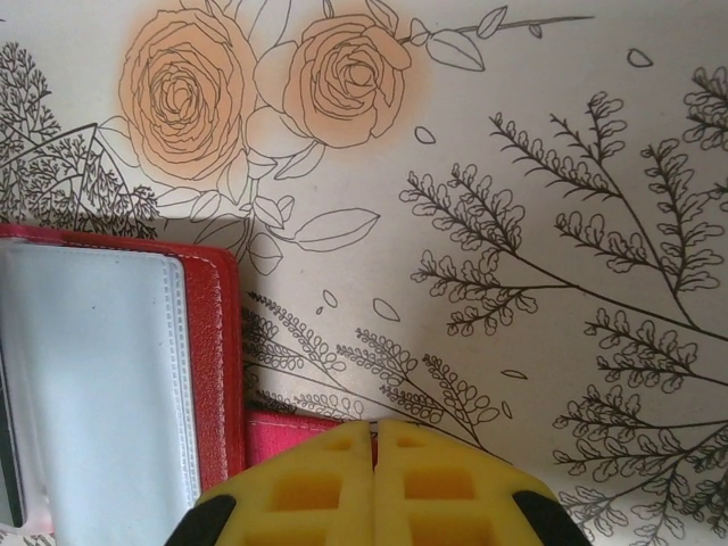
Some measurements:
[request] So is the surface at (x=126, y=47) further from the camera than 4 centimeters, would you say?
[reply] yep
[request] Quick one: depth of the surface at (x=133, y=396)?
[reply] 11.0 centimeters
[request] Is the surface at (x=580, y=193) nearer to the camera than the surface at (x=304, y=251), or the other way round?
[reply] the surface at (x=580, y=193)
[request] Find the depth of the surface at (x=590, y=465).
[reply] 8.7 centimeters
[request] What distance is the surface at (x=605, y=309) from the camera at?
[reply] 8.1 centimeters
